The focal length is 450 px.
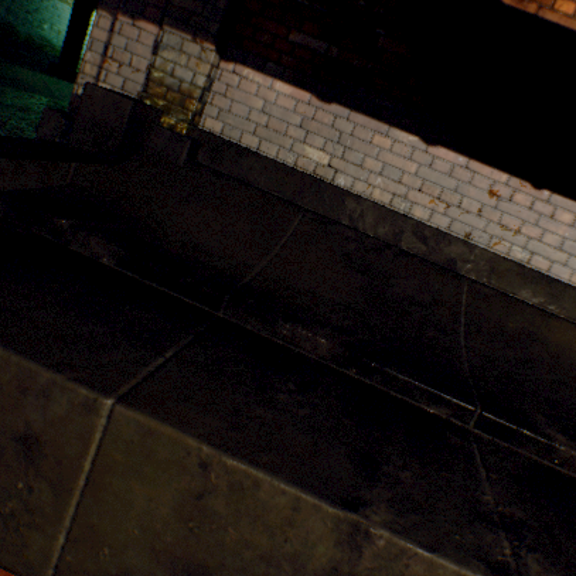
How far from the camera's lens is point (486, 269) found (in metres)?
3.16

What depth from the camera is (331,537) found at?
52.5 inches

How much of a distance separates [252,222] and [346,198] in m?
0.74

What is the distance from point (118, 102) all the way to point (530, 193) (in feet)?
9.51

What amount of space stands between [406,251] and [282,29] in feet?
6.16

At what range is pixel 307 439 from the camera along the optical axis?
5.10ft

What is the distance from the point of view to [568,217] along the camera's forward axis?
3.04 meters

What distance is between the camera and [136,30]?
332 centimetres

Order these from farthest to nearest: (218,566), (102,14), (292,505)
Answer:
1. (102,14)
2. (218,566)
3. (292,505)

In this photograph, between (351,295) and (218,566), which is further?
(351,295)

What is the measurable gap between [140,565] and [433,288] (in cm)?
221

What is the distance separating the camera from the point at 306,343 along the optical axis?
2.13m

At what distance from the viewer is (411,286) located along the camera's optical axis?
295cm

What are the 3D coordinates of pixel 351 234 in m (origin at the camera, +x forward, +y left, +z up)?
(3.17, -0.46, 0.39)

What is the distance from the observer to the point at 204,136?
11.1ft

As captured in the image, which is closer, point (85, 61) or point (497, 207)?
point (497, 207)

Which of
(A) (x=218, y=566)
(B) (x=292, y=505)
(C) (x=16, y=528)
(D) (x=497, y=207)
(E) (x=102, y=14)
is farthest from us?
(E) (x=102, y=14)

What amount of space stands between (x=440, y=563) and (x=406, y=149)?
8.65 feet

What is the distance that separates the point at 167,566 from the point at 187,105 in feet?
9.34

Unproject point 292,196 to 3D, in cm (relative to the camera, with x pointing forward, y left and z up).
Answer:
(335, -4, 70)

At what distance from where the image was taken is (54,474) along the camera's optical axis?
149 centimetres

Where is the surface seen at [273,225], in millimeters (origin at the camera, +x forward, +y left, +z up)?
(3067, 88, 436)

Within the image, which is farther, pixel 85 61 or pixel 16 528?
pixel 85 61
